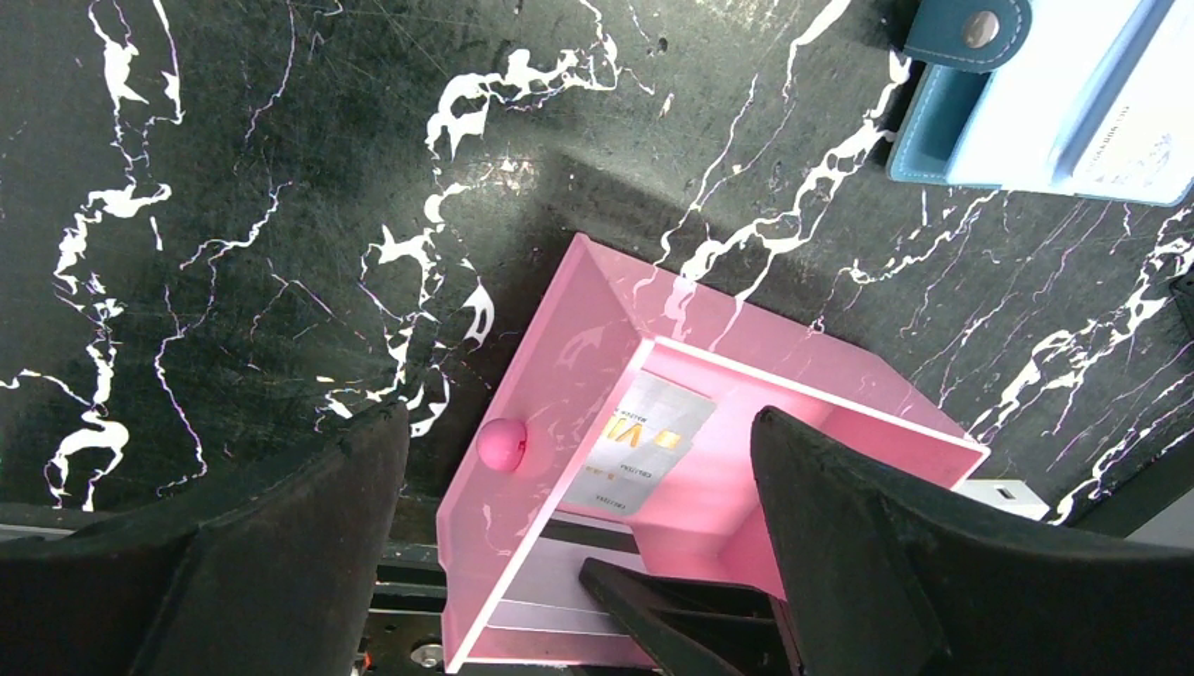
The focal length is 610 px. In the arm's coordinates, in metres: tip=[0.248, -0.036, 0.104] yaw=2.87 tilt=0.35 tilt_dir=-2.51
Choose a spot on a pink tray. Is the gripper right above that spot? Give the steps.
Pink tray: pixel (628, 323)
Spot straight below the gripper: (524, 255)
Error right in the picture ~ 0.022 m
Error up in the picture ~ 0.005 m (measured in the arm's xy plane; from this camera angle, the point appears below the landing spot)
Picture right, in the arm's axes = (cos(yaw), sin(yaw)) = (cos(2.87), sin(2.87)) = (-0.963, 0.268)
Picture up, in the arm's axes = (-sin(yaw), cos(yaw)) = (-0.268, -0.963)
Move = error right * picture right + error up * picture up = 0.022 * (-0.963, 0.268) + 0.005 * (-0.268, -0.963) = (-0.023, 0.001) m
Goal = tip + move = (0.248, -0.036) + (-0.023, 0.001) = (0.225, -0.035) m
Distance to move = sqrt((-0.023)**2 + 0.001**2) = 0.023 m
Lined up (within 0.02 m)? 0.023 >= 0.02, so no
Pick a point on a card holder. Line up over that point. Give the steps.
Card holder: pixel (1051, 111)
Spot straight below the gripper: (524, 255)
Error right in the picture ~ 0.192 m
Error up in the picture ~ 0.045 m
Picture right, in the arm's axes = (cos(yaw), sin(yaw)) = (cos(2.87), sin(2.87)) = (-0.963, 0.268)
Picture up, in the arm's axes = (-sin(yaw), cos(yaw)) = (-0.268, -0.963)
Move = error right * picture right + error up * picture up = 0.192 * (-0.963, 0.268) + 0.045 * (-0.268, -0.963) = (-0.197, 0.008) m
Goal = tip + move = (0.248, -0.036) + (-0.197, 0.008) = (0.051, -0.028) m
Distance to move = sqrt((-0.197)**2 + 0.008**2) = 0.197 m
Lined up before the move (within 0.02 m)? 0.197 >= 0.02, so no
